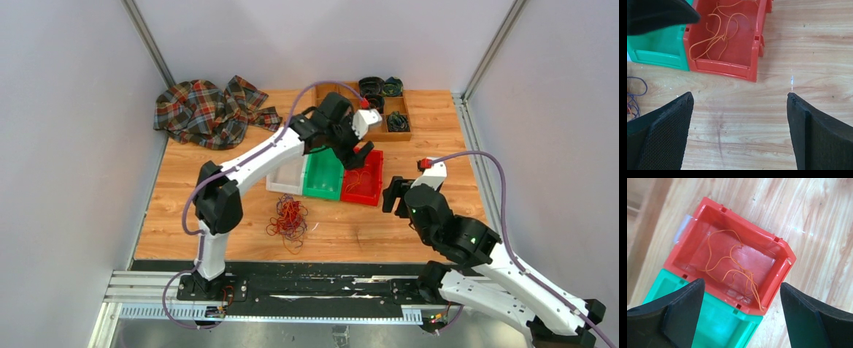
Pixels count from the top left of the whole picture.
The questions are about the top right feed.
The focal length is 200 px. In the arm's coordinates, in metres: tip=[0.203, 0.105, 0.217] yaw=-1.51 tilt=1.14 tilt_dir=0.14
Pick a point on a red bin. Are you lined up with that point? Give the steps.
Red bin: pixel (758, 44)
Where the gripper would land if it went straight down: (766, 115)
Error right in the image ≈ -0.002 m
Error up in the image ≈ 0.096 m
Image right, in the arm's axes = (cos(yaw), sin(yaw)) = (cos(-1.51), sin(-1.51)) = (0.061, -0.998)
Image up, in the arm's axes = (-sin(yaw), cos(yaw)) = (0.998, 0.061)
Move = error right * image right + error up * image up = -0.002 * (0.061, -0.998) + 0.096 * (0.998, 0.061) = (0.096, 0.008) m
Goal = tip + move = (0.203, 0.105) + (0.096, 0.008) = (0.299, 0.113) m
Distance to move = sqrt(0.096^2 + 0.008^2) = 0.096 m
Lined up (within 0.02 m)? 0.096 >= 0.02, so no
